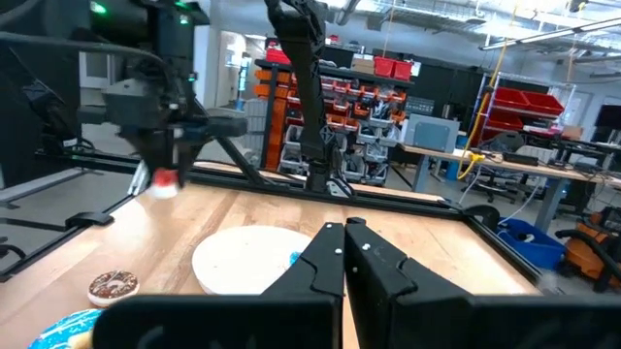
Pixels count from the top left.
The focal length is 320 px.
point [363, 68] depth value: 2.14 m.
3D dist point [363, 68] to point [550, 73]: 4.03 m.
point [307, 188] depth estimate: 0.74 m.
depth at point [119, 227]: 0.49 m.
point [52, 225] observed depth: 1.99 m.
